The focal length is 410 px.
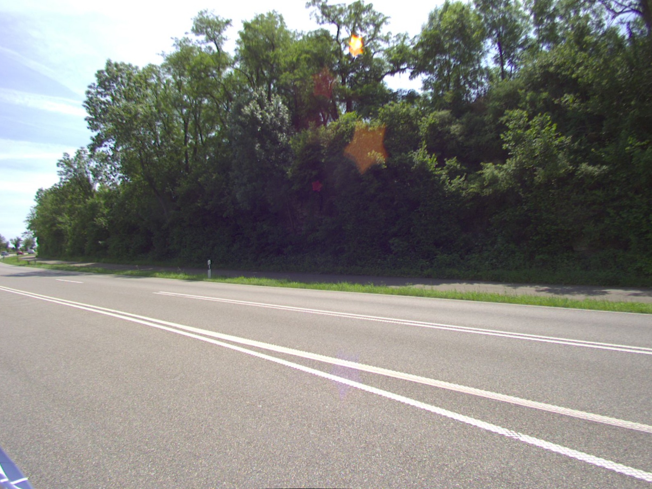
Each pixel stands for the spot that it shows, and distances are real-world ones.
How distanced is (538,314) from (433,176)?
12925 mm

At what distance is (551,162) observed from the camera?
17815 mm

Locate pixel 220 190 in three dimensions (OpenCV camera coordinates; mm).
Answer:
(-8143, -4035, 30972)

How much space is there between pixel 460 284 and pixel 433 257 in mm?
3504

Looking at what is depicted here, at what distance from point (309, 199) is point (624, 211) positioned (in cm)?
1582

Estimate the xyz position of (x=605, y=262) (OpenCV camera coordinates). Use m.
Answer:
(10.83, 0.69, 16.26)

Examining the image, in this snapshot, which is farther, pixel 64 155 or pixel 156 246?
pixel 64 155

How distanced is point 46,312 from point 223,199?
77.0ft

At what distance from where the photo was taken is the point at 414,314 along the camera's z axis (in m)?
9.17

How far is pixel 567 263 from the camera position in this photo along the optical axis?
1677 centimetres

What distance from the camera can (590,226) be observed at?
671 inches

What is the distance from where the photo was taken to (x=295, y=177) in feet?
75.0

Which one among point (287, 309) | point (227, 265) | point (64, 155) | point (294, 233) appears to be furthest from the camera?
point (64, 155)

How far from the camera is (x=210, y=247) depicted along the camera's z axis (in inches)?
1300

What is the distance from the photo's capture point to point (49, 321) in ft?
28.6

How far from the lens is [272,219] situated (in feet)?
98.1

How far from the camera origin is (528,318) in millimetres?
8599

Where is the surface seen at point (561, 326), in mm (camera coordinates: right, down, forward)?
(4315, 1461, 7677)

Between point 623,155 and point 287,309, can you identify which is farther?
point 623,155

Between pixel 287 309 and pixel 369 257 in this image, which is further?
pixel 369 257

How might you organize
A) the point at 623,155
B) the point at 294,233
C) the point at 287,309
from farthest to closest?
1. the point at 294,233
2. the point at 623,155
3. the point at 287,309

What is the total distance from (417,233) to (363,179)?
4040mm

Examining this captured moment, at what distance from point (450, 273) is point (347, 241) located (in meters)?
6.88
